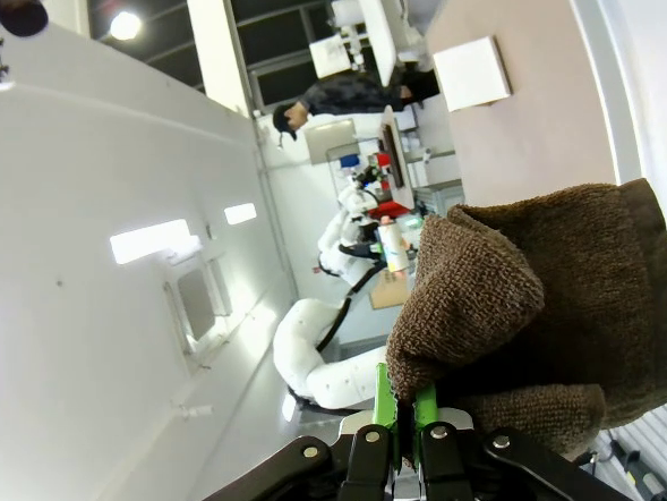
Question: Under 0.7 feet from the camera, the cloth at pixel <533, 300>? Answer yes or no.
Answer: yes

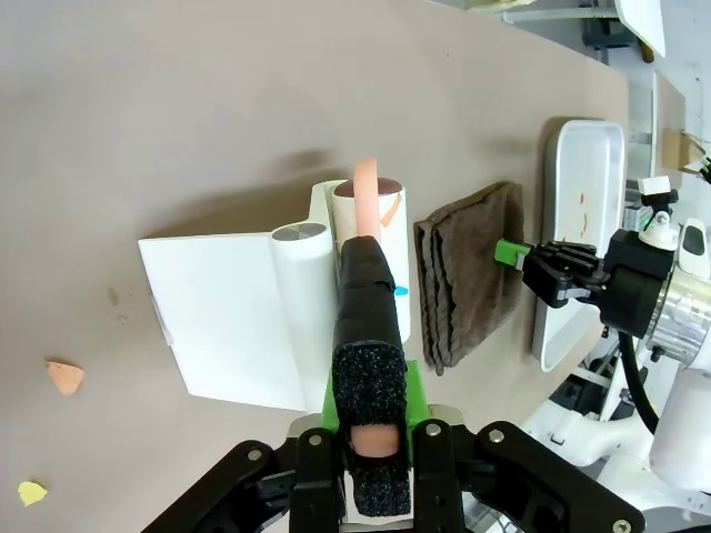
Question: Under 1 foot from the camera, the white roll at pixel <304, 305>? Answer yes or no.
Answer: yes

